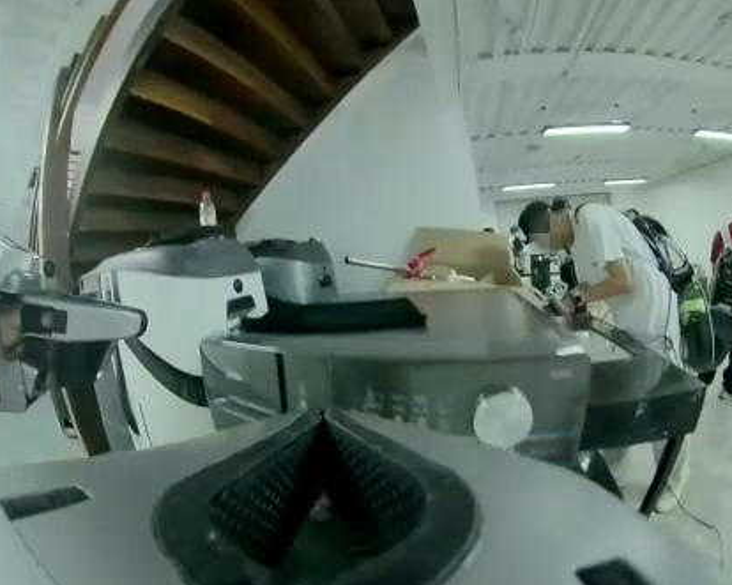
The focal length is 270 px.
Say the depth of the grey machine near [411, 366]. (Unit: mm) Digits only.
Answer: 316
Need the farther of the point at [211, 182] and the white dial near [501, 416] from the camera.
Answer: point at [211, 182]
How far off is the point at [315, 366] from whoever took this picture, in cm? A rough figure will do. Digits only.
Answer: 35
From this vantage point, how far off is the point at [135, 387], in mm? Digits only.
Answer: 635
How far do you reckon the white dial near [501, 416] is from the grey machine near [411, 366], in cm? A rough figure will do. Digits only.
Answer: 12
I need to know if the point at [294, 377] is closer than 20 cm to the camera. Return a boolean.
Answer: False
